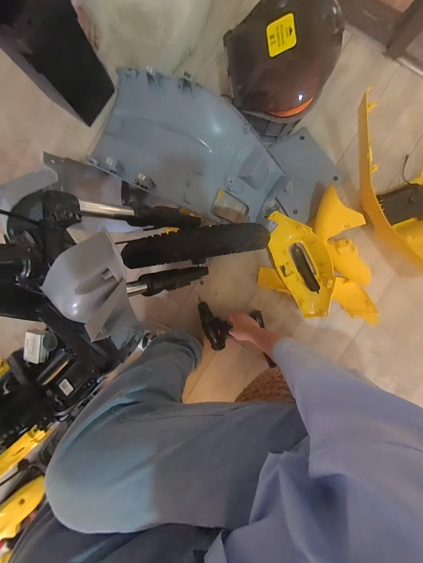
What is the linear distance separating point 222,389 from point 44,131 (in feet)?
3.624

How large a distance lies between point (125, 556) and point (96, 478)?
0.150m

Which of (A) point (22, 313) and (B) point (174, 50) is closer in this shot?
(A) point (22, 313)

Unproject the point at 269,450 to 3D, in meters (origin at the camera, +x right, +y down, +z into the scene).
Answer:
(0.082, 0.239, 0.316)

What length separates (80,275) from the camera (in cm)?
27.3

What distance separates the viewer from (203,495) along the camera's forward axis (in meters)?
0.287

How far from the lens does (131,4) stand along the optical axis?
67.3cm

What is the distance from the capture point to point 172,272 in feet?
1.587

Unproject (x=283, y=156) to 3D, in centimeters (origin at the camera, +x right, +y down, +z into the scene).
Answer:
(25.4, -44.4, 79.1)

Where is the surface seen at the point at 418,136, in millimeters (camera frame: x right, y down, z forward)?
(710, -498, 767)

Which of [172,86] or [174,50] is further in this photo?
[174,50]

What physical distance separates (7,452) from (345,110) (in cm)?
137.4

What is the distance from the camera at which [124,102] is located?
0.685 meters

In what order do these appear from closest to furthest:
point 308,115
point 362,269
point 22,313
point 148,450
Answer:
point 148,450 → point 22,313 → point 362,269 → point 308,115

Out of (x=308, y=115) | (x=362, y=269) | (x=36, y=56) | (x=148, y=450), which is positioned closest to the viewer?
(x=148, y=450)

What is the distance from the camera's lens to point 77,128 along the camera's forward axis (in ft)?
2.576

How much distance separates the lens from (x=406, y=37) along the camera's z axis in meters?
0.717

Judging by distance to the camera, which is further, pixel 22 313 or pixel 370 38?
pixel 370 38

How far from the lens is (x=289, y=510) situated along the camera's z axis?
226 mm

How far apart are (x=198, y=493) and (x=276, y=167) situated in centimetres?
82.0

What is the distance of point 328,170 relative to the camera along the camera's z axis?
77.2cm

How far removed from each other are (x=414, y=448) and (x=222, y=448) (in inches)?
9.02

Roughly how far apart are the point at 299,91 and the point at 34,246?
759 mm
